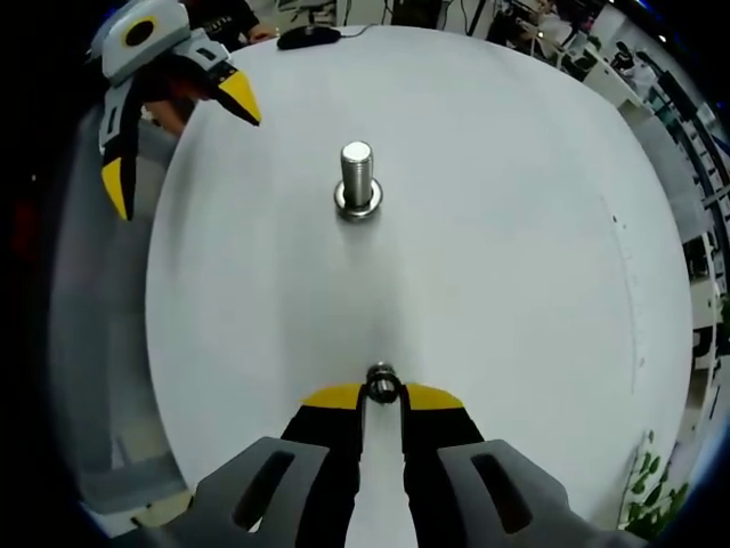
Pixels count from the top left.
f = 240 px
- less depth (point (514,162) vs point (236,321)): point (236,321)
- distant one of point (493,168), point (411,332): point (493,168)
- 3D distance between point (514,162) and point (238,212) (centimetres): 28
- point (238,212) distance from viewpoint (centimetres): 18
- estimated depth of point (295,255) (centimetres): 18
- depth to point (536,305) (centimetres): 18
